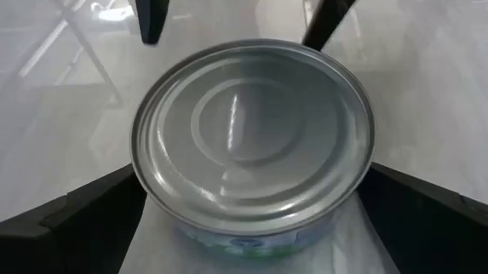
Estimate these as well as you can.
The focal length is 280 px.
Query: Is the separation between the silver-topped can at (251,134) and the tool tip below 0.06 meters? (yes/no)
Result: yes
